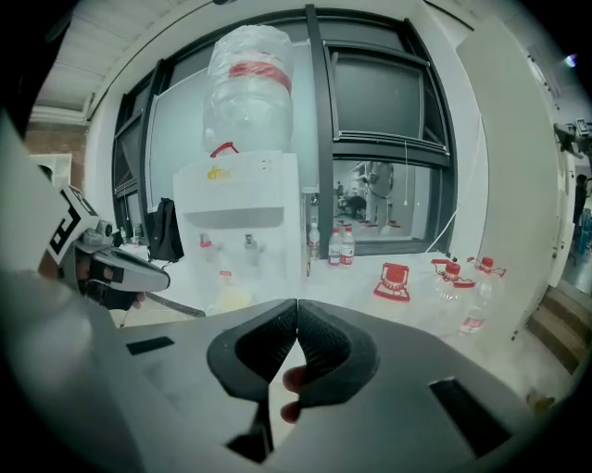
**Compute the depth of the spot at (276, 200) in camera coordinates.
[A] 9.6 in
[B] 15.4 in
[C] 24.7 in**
A

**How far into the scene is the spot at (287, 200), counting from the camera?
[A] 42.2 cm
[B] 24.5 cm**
B

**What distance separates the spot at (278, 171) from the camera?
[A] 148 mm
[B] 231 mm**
B

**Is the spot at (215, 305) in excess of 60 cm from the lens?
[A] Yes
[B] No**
B

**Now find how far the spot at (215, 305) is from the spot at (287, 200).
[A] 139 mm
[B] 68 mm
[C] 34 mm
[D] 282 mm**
D

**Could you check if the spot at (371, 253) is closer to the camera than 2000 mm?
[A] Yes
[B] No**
A

